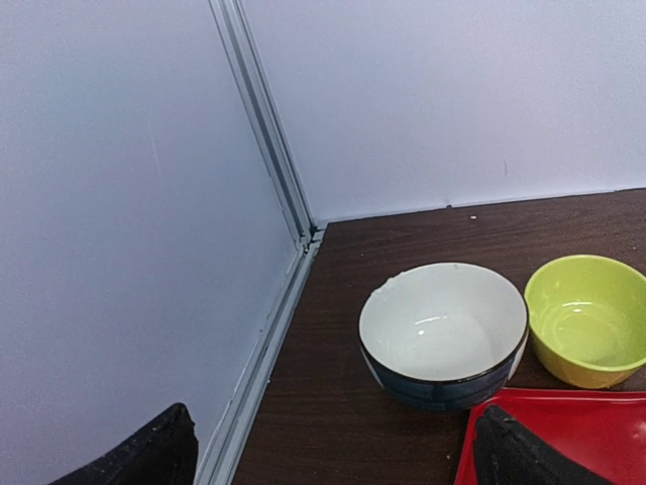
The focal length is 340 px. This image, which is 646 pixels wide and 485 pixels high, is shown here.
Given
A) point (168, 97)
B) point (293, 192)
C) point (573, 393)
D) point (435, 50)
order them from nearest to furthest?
point (573, 393)
point (168, 97)
point (435, 50)
point (293, 192)

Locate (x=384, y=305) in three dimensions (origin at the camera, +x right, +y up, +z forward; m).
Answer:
(0.038, -0.039, 0.244)

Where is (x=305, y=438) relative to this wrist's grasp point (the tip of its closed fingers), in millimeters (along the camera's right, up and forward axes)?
(-21, -85, 135)

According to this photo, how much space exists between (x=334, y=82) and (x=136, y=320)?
37.4 centimetres

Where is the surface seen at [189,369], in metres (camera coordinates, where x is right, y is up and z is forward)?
(-0.120, -0.098, 0.259)

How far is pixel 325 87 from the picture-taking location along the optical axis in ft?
1.400

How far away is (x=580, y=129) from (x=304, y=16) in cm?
41.2

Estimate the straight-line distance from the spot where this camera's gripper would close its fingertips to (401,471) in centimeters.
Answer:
13.8

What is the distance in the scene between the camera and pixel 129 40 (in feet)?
0.715

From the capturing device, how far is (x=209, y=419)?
0.262 meters

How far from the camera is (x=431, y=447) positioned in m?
0.196

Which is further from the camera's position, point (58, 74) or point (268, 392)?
point (268, 392)

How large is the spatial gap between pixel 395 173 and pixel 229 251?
262 mm

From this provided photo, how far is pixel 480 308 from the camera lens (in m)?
0.236

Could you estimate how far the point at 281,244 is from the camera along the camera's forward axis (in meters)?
0.470

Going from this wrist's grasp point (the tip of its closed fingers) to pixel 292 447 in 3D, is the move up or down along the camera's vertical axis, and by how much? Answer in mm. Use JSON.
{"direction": "down", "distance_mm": 91}

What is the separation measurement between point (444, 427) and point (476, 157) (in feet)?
1.196

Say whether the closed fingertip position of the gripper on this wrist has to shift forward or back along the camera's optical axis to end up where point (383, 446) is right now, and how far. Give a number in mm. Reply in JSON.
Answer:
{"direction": "forward", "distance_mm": 114}

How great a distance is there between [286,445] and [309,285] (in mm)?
196

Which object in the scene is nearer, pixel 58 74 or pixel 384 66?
pixel 58 74

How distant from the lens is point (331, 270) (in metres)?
0.403

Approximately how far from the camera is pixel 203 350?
28.3 centimetres

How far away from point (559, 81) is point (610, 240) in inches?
8.71

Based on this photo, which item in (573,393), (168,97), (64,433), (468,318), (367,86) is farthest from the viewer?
(367,86)

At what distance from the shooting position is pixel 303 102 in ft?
1.458

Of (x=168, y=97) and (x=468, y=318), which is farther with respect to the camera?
(x=168, y=97)

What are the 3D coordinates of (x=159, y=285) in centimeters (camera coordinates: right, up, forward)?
(-13.7, -2.6, 24.7)
